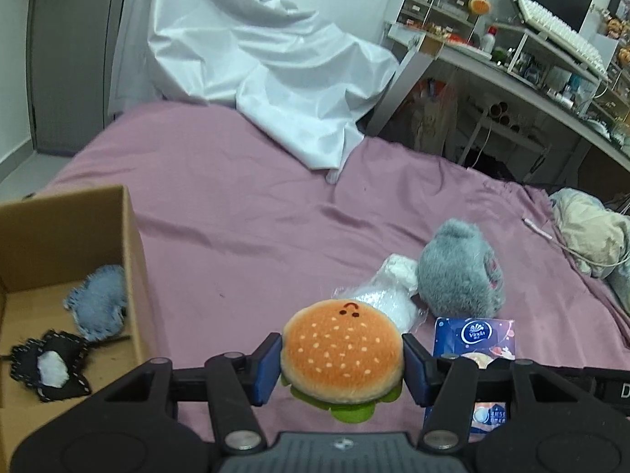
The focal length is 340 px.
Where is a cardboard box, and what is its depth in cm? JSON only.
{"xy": [89, 228], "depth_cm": 20.8}
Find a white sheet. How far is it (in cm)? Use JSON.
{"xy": [231, 41], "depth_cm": 60.2}
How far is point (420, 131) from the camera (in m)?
0.912
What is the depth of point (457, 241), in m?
0.297
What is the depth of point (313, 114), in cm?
64.5
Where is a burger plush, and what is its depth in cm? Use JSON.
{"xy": [342, 357], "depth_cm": 12.3}
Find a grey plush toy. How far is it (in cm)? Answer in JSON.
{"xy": [458, 269], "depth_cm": 28.0}
